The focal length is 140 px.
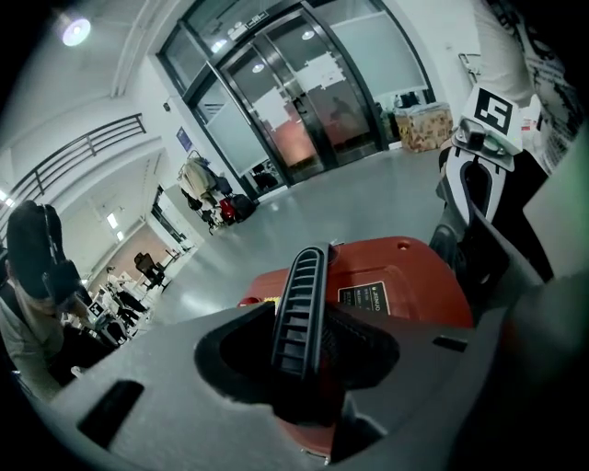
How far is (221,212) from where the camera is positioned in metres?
2.532

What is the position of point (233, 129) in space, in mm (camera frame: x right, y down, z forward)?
(-1098, -1883, 2005)

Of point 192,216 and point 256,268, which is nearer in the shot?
point 256,268

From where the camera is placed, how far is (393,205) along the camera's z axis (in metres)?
0.778

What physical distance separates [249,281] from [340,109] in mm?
2313

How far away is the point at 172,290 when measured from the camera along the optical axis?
5.713 feet

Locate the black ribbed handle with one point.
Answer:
[301, 275]

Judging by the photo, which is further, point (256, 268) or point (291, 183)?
point (291, 183)

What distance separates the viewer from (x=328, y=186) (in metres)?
1.599

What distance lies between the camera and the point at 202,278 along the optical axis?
1.439 metres

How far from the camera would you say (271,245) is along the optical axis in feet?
3.917

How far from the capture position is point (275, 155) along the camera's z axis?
2.155 m

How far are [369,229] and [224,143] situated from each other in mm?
2892

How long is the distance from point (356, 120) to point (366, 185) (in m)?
1.198

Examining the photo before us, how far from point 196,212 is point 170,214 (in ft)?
2.945

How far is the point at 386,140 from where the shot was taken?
1522 millimetres

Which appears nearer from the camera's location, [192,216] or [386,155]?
[386,155]

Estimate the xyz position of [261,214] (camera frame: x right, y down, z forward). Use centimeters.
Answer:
(-50.6, -30.4, 207.9)
